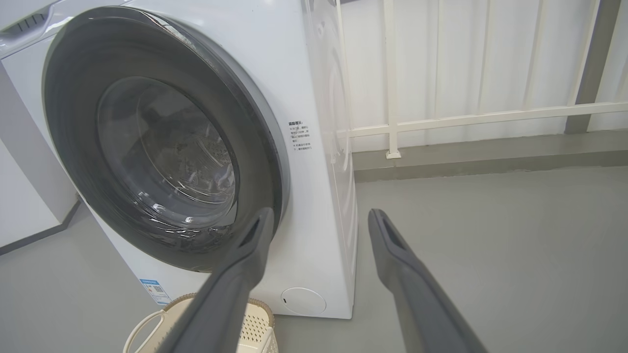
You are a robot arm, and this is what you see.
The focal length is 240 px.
(1) What's the range from the camera to the white railing near x=471, y=117? Roughly is fine. Say it as you would aloud.
Solution: One hundred five centimetres
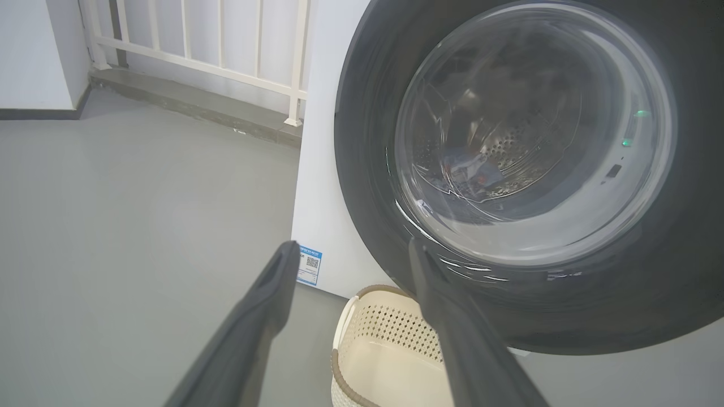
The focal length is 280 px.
(2) What's the range from the camera to the white railing near x=237, y=76? Roughly is fine. Say it as you would aloud.
Solution: One hundred seventeen centimetres
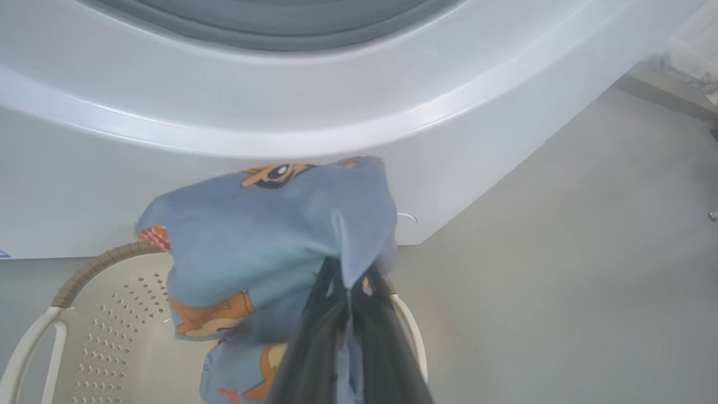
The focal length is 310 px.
(3) What's the range from the camera to the basket near x=115, y=356? Roughly is fine. Say it as you would aloud.
Solution: Twenty-seven centimetres
